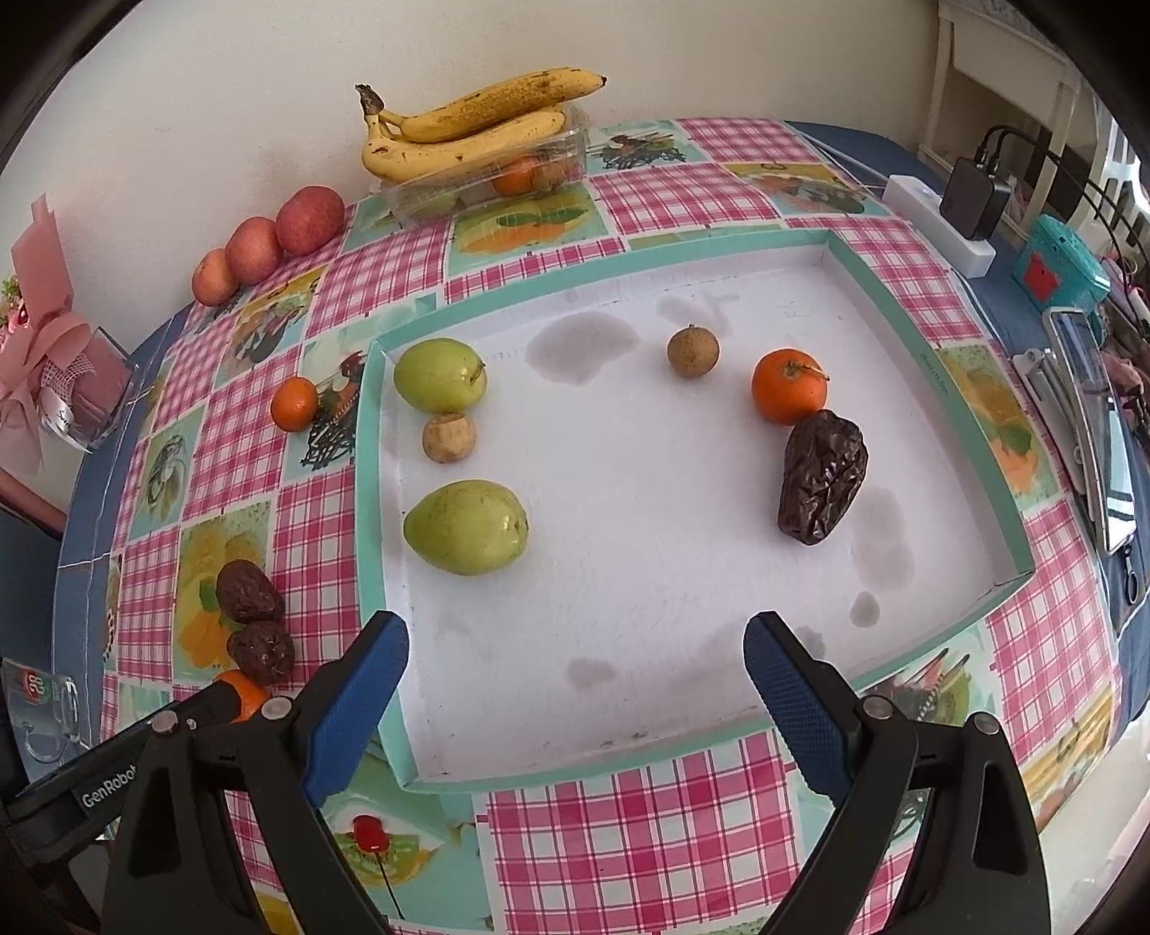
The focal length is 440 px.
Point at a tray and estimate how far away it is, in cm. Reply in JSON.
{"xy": [920, 347], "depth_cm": 17.2}
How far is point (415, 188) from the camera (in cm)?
27.0
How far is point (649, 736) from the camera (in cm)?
15.3
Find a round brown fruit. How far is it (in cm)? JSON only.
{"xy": [692, 349], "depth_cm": 19.2}
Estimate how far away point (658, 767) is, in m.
0.148
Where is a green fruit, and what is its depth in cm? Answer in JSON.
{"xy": [441, 376], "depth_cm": 19.8}
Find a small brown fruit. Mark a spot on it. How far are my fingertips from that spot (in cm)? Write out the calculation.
Where the fingertips would meet: pixel (576, 615), depth ≈ 12.9 cm
Small brown fruit: pixel (448, 438), depth ≈ 19.8 cm
Ahead = object depth - fingertip depth = 19.8 - 12.9 = 6.9 cm
Right of the fingertips ≈ -5.9 cm
Down from the fingertips ≈ -6.2 cm
Straight-line distance = sqrt(ahead^2 + right^2 + down^2) = sqrt(6.9^2 + (-5.9)^2 + (-6.2)^2) = 11.0 cm
